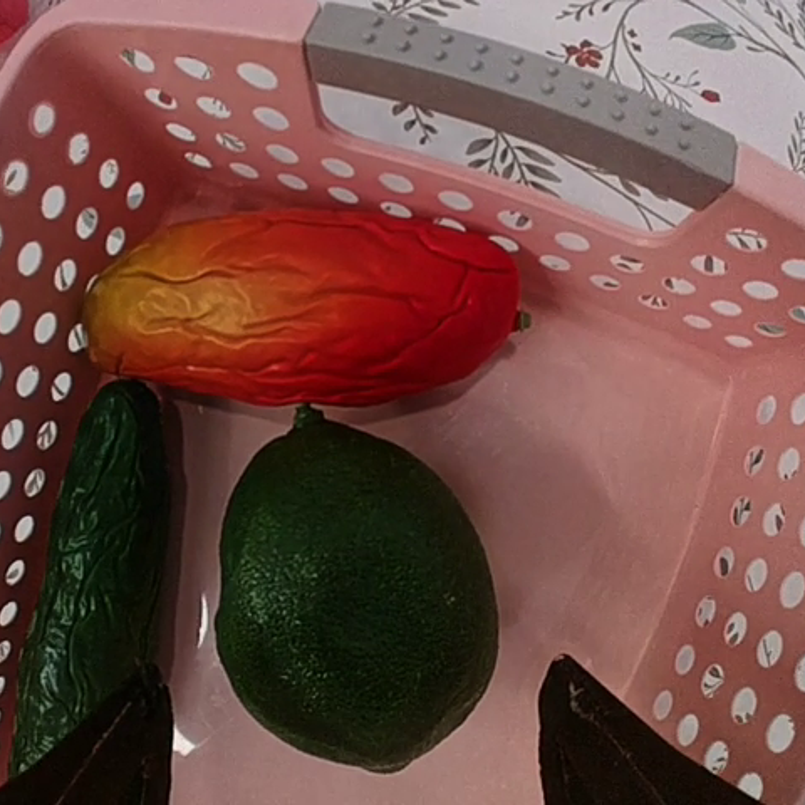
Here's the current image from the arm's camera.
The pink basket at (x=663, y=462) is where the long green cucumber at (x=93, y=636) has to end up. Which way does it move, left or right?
right
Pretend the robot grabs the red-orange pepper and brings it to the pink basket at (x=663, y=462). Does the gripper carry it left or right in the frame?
right
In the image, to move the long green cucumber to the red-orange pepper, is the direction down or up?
up
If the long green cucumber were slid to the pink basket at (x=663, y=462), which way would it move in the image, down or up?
up
